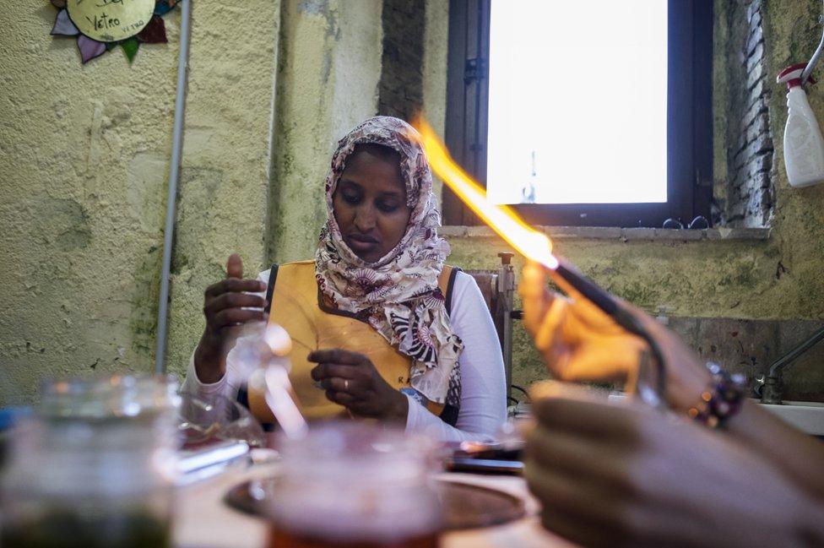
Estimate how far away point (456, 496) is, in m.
0.68
